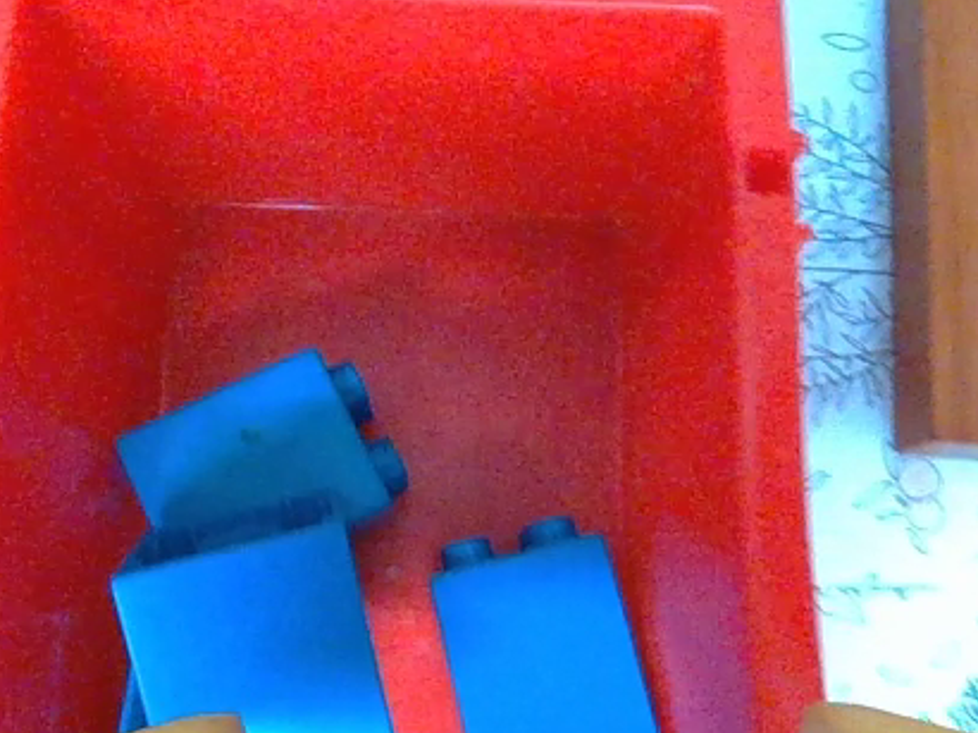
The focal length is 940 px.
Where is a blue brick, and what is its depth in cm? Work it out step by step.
Position in the image: (251, 629)
Edges: (143, 708), (373, 654)
Size in the image = √((373 − 143)² + (708 − 654)²) = 236 px
Actual size ≈ 3.2 cm
Distance = focal length × actual size ÷ size in the image = 940 × 3.2 ÷ 236 = 12.7 cm
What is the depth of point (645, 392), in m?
0.181
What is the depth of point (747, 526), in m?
0.123
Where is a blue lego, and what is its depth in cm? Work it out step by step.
Position in the image: (552, 700)
Edges: (455, 679), (627, 630)
Size in the image = √((627 − 455)² + (679 − 630)²) = 179 px
Actual size ≈ 3.1 cm
Distance = focal length × actual size ÷ size in the image = 940 × 3.1 ÷ 179 = 16.3 cm
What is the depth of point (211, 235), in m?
0.201
